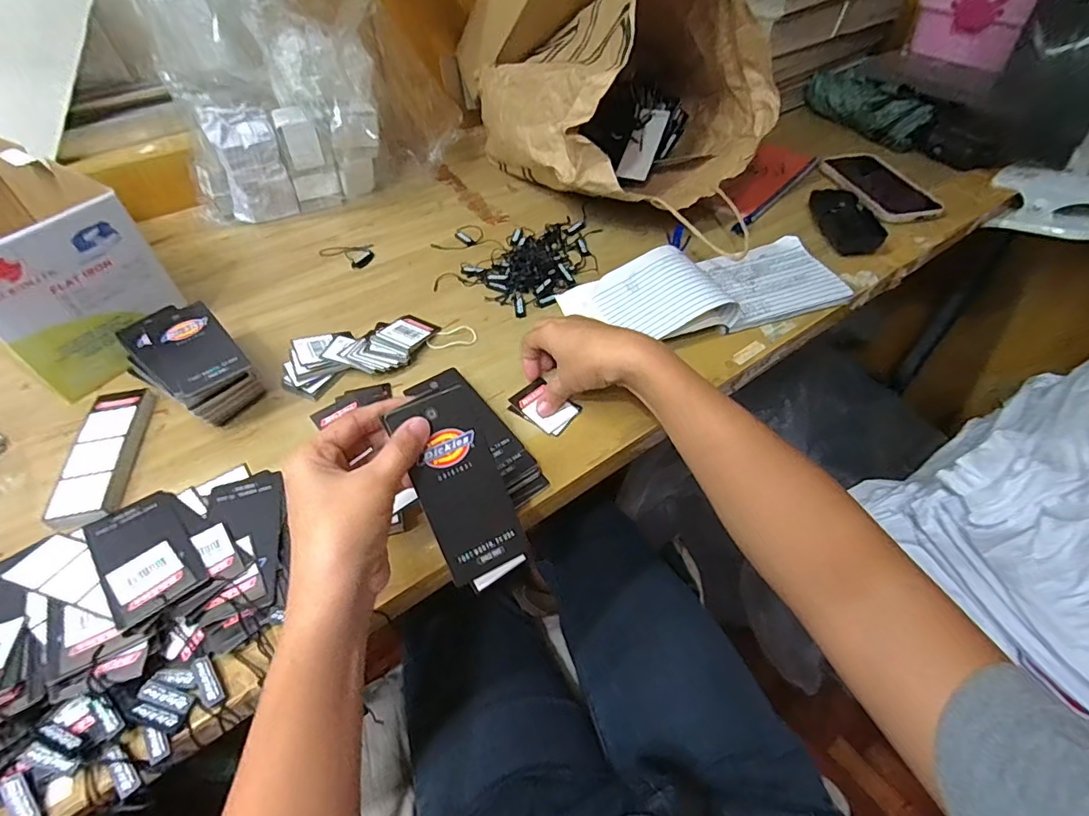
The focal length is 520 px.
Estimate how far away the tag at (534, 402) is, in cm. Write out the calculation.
Opposite edges: (520, 390), (569, 425)
Real size ≈ 5.0 cm
Size in the image = √((569 − 520)² + (425 − 390)²) = 60 px
Depth = focal length × real size ÷ size in the image = 520 × 5.0 ÷ 60 = 43.3 cm
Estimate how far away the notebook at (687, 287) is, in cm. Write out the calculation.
Opposite edges: (556, 304), (834, 272)
Real size ≈ 27.0 cm
Size in the image = √((834 − 556)² + (304 − 272)²) = 280 px
Depth = focal length × real size ÷ size in the image = 520 × 27.0 ÷ 280 = 50.1 cm
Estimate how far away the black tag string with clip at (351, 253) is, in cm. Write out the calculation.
Opposite edges: (319, 254), (374, 254)
Real size ≈ 6.3 cm
Size in the image = 374 − 319 = 55 px
Depth = focal length × real size ÷ size in the image = 520 × 6.3 ÷ 55 = 59.6 cm
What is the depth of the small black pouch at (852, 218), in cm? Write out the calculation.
Opposite edges: (818, 189), (872, 254)
Real size ≈ 9.6 cm
Size in the image = √((872 − 818)² + (254 − 189)²) = 85 px
Depth = focal length × real size ÷ size in the image = 520 × 9.6 ÷ 85 = 58.7 cm
